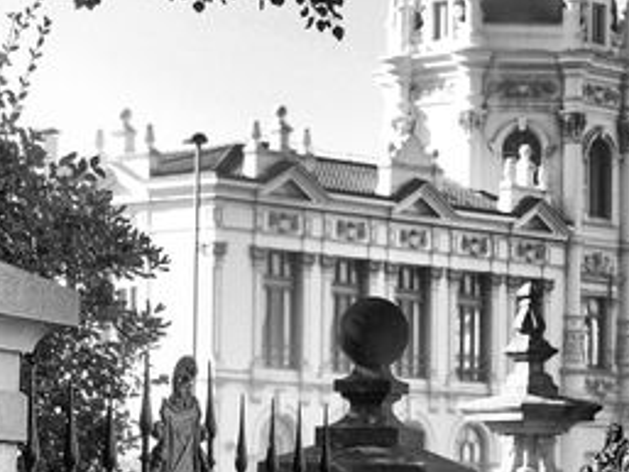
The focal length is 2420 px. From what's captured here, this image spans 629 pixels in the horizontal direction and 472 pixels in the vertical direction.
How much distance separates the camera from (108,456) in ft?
23.3

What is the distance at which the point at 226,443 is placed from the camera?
68.9 m

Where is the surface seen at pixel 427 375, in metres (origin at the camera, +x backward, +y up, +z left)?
(-78.33, -4.53, -3.65)

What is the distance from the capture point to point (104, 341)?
1140 centimetres

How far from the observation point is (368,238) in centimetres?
7490

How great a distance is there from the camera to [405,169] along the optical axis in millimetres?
78067

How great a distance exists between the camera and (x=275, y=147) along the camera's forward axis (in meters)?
73.0

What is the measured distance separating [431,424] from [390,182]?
794 centimetres

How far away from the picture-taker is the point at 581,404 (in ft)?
79.9

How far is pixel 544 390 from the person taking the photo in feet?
81.4

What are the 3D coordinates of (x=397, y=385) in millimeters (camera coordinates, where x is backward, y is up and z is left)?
(-9343, -578, -322)

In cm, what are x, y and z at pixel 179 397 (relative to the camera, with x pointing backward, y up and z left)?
(-765, -51, 43)

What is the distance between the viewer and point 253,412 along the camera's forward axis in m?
72.0

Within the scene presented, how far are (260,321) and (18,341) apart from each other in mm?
64778

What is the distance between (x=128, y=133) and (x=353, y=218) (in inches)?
306
